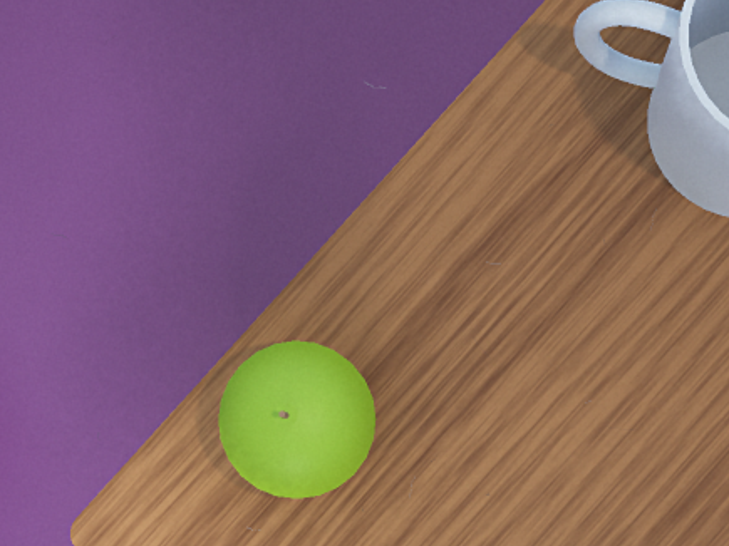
Of the two, the surface at [679, 67] and the surface at [505, 309], the one nearest the camera is the surface at [679, 67].
Looking through the camera, the surface at [129, 327] is about 611 mm away.
Judging by eye, the surface at [257, 441] is 541 mm from the camera.
The camera is separated from the surface at [131, 451] by 603 mm.
The camera sees the surface at [211, 362] at a depth of 605 mm.
A straight line from the surface at [257, 441] to the surface at [131, 451] would be 86 mm long.
